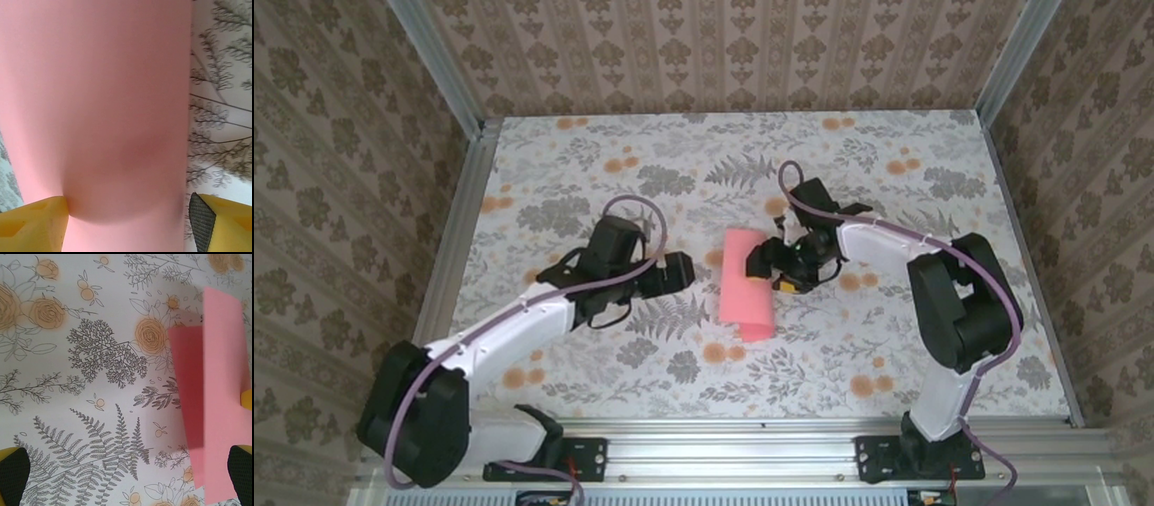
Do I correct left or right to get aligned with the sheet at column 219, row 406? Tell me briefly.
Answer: Pretty sure it's right.
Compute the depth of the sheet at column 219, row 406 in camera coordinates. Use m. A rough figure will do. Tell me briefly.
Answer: Its depth is about 0.18 meters.
